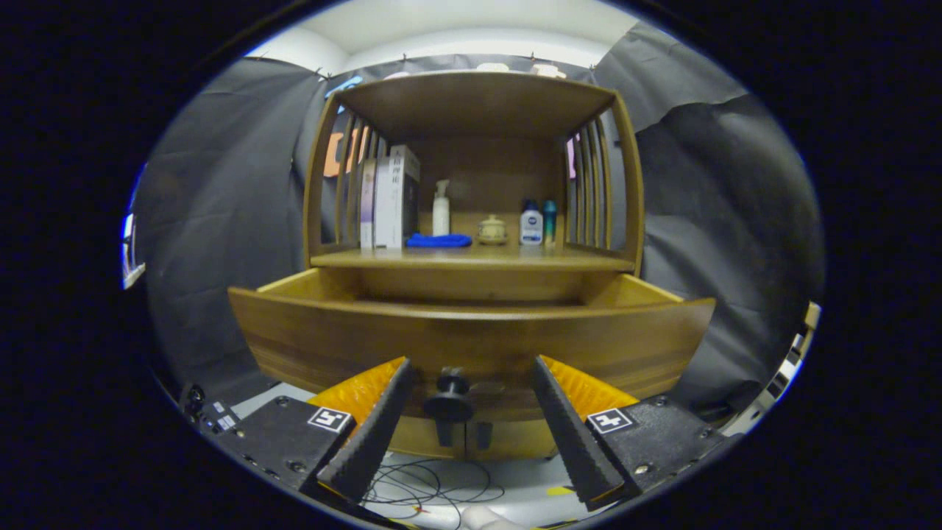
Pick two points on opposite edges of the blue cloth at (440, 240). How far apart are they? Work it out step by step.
Real size ≈ 14.8 cm
Edges: (407, 240), (471, 240)
Size in pixels = 471 - 407 = 64 px
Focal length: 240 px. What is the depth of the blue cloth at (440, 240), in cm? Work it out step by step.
Depth = focal length · real size / size in pixels = 240 · 14.8 / 64 = 55.5 cm
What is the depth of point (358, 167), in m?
0.483
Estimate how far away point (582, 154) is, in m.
0.476
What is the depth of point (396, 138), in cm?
57.9
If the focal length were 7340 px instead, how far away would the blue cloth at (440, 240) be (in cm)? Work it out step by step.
Depth = focal length · real size / size in pixels = 7340 · 14.8 / 64 = 1697.4 cm
